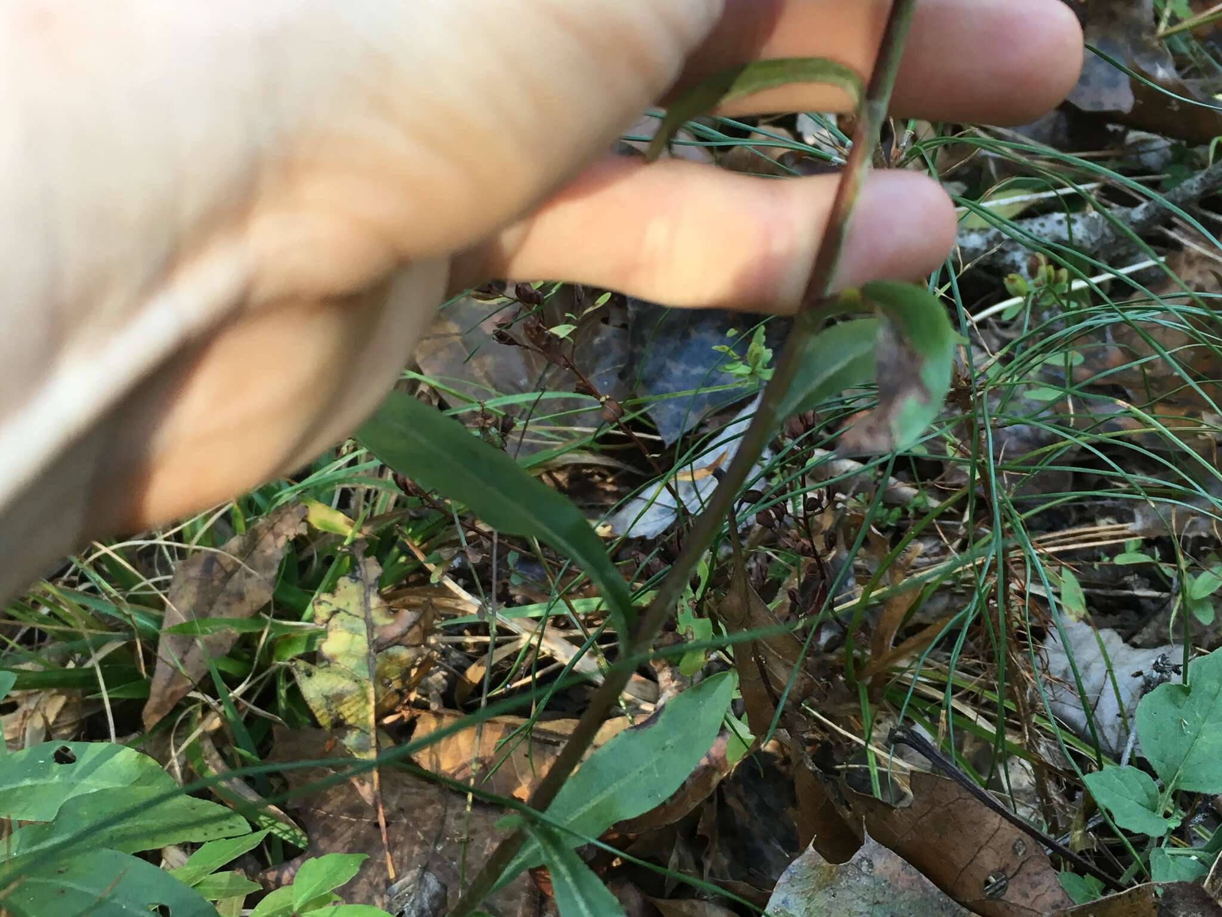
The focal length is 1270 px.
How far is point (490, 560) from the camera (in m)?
0.342
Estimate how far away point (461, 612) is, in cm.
33.7
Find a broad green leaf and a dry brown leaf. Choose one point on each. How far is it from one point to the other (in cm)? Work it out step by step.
Broad green leaf: at (491, 489), depth ≈ 21.5 cm
Dry brown leaf: at (216, 597), depth ≈ 33.7 cm
Difference across the image ≈ 9.0 cm
Depth difference = 33.7 − 21.5 = 12.2 cm
Distance = √(difference across the image² + depth difference²) = √(9.0² + 12.2²) = 15.2 cm
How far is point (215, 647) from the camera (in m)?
0.328
